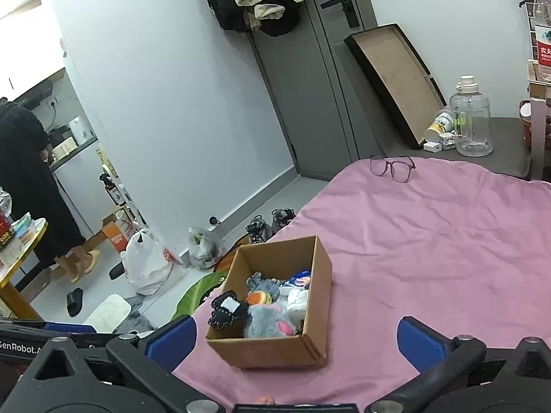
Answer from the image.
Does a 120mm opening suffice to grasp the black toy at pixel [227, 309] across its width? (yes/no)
Yes

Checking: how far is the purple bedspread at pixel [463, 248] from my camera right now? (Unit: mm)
About 504mm

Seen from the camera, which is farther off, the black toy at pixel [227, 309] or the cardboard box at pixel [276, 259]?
The cardboard box

